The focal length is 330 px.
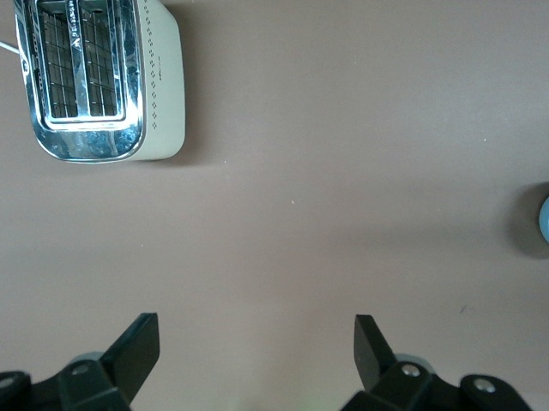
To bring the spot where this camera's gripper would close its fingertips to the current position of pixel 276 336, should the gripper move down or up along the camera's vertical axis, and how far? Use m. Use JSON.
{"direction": "down", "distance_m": 0.183}

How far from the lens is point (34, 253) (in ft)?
2.102

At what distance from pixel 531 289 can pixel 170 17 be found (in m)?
0.765

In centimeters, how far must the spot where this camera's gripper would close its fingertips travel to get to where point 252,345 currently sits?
51.9

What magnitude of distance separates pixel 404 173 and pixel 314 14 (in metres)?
0.303

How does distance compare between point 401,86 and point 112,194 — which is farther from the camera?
point 112,194

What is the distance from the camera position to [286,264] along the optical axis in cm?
61.1

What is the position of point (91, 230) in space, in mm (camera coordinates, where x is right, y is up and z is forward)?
(-352, -41, 626)

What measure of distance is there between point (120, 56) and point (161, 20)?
111 millimetres

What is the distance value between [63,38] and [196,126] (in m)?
0.218

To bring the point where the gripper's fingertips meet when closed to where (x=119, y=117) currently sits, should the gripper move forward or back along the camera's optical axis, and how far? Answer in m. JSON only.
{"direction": "forward", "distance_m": 0.257}

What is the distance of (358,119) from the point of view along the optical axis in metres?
0.561

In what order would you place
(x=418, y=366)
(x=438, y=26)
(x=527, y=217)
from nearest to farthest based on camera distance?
(x=418, y=366)
(x=438, y=26)
(x=527, y=217)

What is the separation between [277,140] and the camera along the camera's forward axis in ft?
1.891

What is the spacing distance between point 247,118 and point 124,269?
0.368 meters

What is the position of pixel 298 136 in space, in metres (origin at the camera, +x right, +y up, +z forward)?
(0.037, 0.125, 0.573)

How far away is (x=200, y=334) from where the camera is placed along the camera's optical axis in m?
0.645

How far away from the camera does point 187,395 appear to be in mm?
668

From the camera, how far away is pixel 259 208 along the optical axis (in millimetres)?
597

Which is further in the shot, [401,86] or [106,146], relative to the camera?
[401,86]

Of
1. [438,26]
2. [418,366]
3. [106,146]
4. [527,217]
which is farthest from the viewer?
[527,217]

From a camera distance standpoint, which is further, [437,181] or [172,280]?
[172,280]

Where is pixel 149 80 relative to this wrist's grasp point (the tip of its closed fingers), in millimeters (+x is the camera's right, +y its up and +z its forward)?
(-156, 229, 266)

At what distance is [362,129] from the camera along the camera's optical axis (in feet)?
1.850

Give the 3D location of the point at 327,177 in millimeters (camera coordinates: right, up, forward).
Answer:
(87, 55, 581)

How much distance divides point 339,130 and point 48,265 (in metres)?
0.608

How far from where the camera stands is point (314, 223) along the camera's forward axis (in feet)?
1.952
